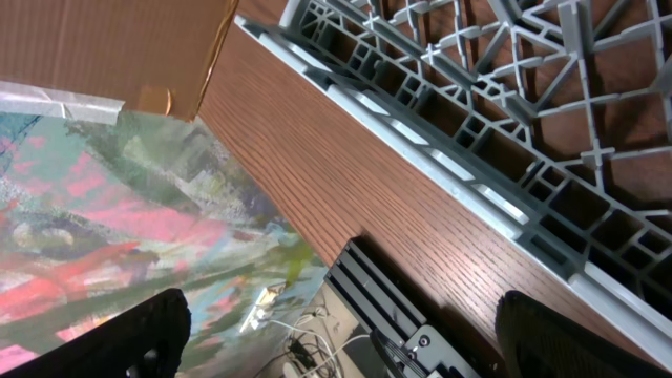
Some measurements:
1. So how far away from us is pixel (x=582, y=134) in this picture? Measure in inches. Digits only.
9.2
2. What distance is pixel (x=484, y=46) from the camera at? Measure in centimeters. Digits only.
27.1
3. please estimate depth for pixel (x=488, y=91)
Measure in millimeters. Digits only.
261
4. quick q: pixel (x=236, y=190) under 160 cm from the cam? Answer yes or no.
Yes
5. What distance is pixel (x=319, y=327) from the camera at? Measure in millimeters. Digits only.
1573
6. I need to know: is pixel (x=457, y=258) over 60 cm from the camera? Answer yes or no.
No
